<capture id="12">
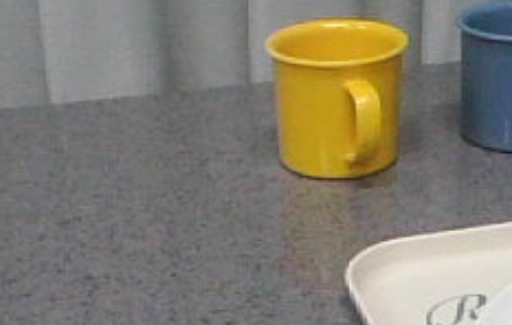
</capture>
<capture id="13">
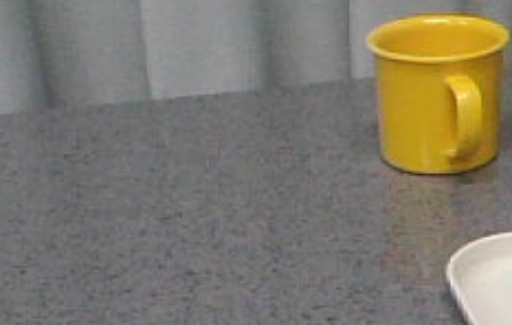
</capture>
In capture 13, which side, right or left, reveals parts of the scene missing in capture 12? left
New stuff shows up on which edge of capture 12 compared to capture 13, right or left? right
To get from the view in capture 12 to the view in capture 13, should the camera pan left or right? left
